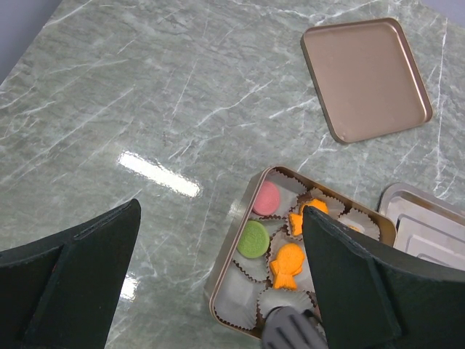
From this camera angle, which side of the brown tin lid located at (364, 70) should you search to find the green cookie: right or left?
left
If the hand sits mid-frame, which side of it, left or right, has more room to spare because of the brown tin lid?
left
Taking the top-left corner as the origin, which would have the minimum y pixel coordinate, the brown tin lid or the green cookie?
the brown tin lid
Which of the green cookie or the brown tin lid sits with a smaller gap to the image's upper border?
the brown tin lid
